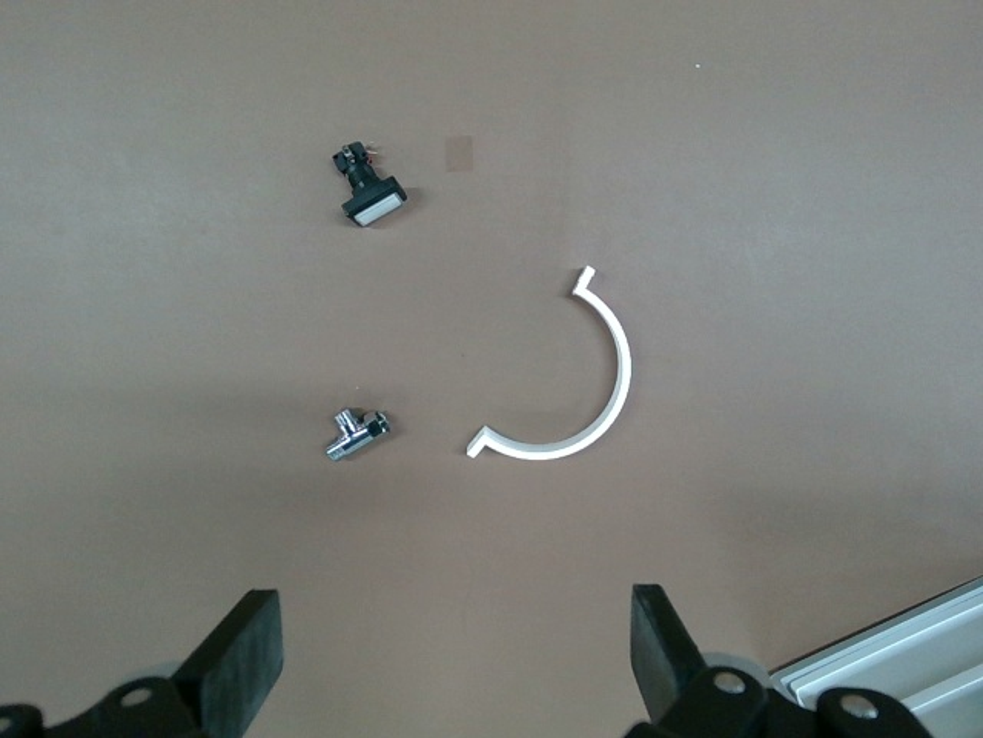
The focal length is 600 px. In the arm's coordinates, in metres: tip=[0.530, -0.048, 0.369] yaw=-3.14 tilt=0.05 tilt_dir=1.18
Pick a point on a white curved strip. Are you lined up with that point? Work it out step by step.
White curved strip: pixel (616, 395)
Spot straight below the gripper: (493, 387)
Error right in the image ≈ 0.108 m
Error up in the image ≈ -0.007 m
Image right, in the arm's axes = (cos(yaw), sin(yaw)) = (cos(-3.14), sin(-3.14)) = (-1.000, -0.002)
Image up, in the arm's axes = (-sin(yaw), cos(yaw)) = (0.002, -1.000)
Move = error right · image right + error up · image up = 0.108 · (-1.000, -0.002) + (-0.007) · (0.002, -1.000) = (-0.108, 0.007) m
Goal = tip + move = (0.530, -0.048) + (-0.108, 0.007) = (0.422, -0.041) m
Length of the move = √((-0.108)² + 0.007²) = 0.108 m
Lined up (within 0.02 m)? 0.108 ≥ 0.02, so no
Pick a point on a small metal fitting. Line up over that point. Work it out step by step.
Small metal fitting: pixel (355, 434)
Spot straight below the gripper: (493, 387)
Error right in the image ≈ -0.122 m
Error up in the image ≈ -0.037 m
Image right, in the arm's axes = (cos(yaw), sin(yaw)) = (cos(-3.14), sin(-3.14)) = (-1.000, -0.002)
Image up, in the arm's axes = (-sin(yaw), cos(yaw)) = (0.002, -1.000)
Move = error right · image right + error up · image up = -0.122 · (-1.000, -0.002) + (-0.037) · (0.002, -1.000) = (0.122, 0.037) m
Goal = tip + move = (0.530, -0.048) + (0.122, 0.037) = (0.652, -0.011) m
Length of the move = √(0.122² + 0.037²) = 0.127 m
Lined up before the move (within 0.02 m)? 0.127 ≥ 0.02, so no
